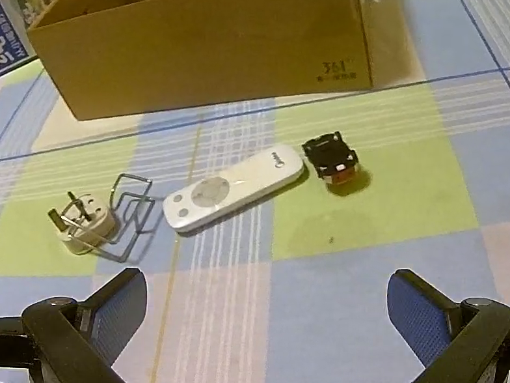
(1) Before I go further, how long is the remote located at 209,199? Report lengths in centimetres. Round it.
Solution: 12 centimetres
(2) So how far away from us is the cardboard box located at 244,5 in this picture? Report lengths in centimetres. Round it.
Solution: 39 centimetres
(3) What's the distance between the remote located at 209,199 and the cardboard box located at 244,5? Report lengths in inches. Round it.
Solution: 6 inches
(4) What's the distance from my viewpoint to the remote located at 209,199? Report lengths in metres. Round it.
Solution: 0.37 metres
